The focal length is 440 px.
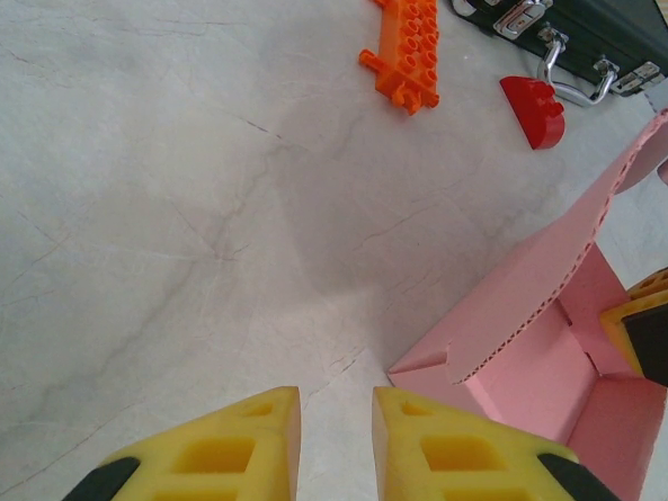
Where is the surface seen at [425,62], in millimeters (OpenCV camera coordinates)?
(55, -114, 265)

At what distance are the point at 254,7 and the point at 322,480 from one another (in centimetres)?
22.7

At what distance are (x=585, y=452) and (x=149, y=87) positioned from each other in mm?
280

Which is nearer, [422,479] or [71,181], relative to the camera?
[422,479]

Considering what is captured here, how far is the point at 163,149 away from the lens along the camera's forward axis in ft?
0.575

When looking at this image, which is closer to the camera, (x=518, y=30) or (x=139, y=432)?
(x=139, y=432)

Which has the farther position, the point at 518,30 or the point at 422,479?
the point at 518,30

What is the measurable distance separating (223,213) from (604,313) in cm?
22.5

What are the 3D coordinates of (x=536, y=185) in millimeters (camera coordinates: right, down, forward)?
(152, -49, 330)

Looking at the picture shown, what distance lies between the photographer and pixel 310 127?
0.732 feet

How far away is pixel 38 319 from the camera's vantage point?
0.134 m

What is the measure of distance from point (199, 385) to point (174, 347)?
1.6 centimetres

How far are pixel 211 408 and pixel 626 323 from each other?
211mm

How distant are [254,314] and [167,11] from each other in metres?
0.144

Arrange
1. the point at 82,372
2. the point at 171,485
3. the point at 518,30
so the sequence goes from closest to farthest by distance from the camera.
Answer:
the point at 171,485 → the point at 82,372 → the point at 518,30

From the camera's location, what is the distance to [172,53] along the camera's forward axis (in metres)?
0.193

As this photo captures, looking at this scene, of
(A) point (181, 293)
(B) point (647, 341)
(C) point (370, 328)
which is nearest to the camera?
(A) point (181, 293)

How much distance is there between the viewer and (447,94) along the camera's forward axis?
0.306m

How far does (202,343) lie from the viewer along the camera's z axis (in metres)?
0.158

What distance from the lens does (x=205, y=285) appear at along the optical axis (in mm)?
166

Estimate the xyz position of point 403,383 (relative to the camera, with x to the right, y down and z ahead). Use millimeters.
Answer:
(30, 57, 189)

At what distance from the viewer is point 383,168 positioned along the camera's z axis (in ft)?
0.796

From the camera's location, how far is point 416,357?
0.612 ft
